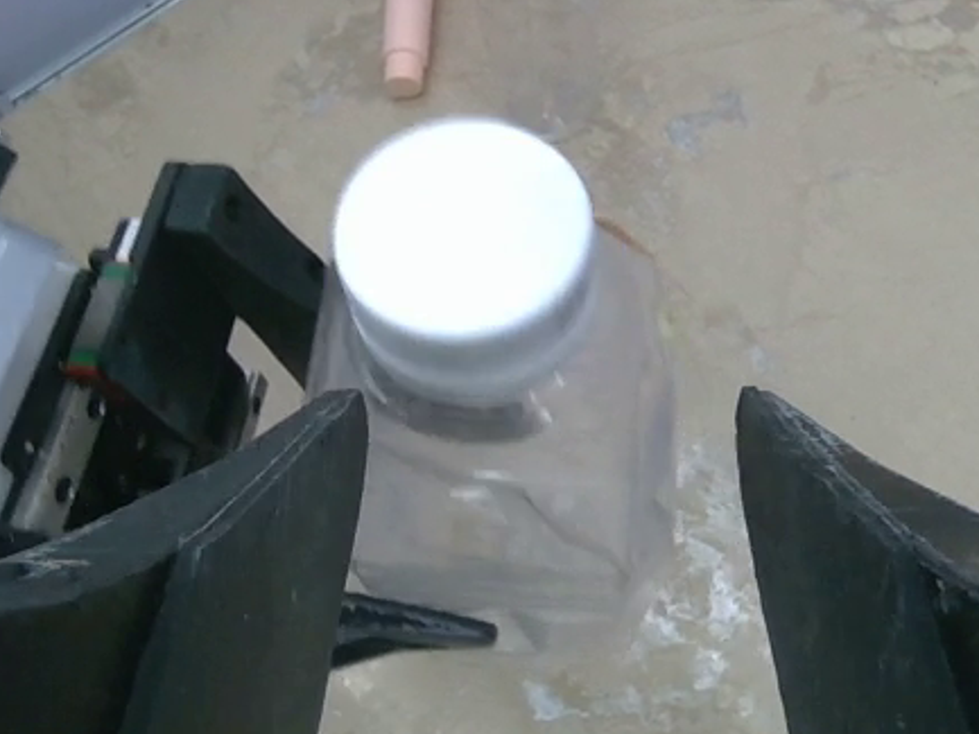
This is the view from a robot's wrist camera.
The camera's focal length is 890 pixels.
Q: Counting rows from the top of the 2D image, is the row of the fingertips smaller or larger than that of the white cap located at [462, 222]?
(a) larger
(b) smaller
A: (a) larger
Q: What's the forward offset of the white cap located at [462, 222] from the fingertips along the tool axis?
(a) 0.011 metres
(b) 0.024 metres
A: (a) 0.011 metres
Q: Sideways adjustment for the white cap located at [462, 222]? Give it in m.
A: 0.013 metres left.
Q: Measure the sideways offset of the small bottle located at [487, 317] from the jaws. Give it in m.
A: 0.009 metres left.
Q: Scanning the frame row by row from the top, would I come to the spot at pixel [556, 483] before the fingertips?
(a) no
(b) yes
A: (a) no
